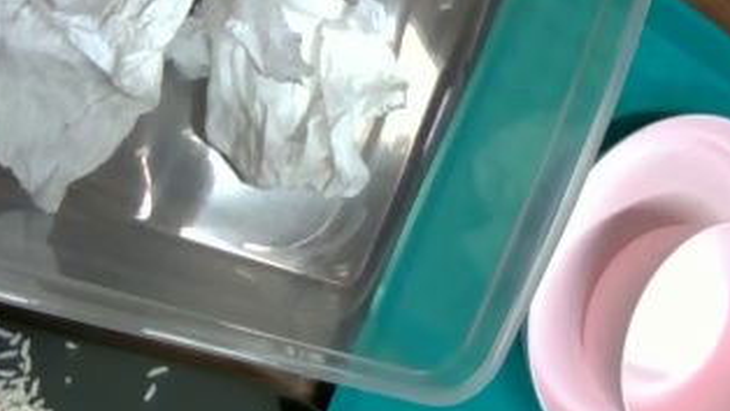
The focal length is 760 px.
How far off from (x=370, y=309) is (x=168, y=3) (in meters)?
0.141

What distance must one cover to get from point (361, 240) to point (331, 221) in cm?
1.5

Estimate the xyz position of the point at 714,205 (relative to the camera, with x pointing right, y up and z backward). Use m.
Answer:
(0.184, 0.001, -0.376)

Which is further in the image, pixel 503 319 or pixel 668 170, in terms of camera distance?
pixel 668 170

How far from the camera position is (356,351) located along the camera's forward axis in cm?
31.1

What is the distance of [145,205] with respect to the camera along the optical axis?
0.943 ft

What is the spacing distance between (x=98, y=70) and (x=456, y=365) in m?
0.141

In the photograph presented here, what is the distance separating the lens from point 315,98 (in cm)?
27.0

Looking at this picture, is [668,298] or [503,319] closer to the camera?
[503,319]

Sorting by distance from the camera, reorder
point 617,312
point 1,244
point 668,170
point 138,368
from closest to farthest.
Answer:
point 1,244, point 138,368, point 617,312, point 668,170

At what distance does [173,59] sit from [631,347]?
9.94 inches

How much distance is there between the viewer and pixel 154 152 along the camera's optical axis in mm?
286

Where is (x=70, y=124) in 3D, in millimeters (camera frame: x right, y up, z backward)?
(-90, 25, -256)

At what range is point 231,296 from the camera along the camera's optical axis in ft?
0.990

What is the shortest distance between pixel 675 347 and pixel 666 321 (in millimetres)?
17

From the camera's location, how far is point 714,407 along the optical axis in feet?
1.222

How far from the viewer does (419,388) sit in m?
0.223

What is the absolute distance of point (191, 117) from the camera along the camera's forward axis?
286 millimetres

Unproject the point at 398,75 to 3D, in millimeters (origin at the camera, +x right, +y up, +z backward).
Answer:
(14, 48, -287)

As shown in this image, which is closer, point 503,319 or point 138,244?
point 503,319

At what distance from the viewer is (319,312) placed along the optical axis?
1.028 feet

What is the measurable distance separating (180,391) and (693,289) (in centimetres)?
25.5

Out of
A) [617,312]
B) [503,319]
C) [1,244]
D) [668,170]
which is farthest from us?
[668,170]
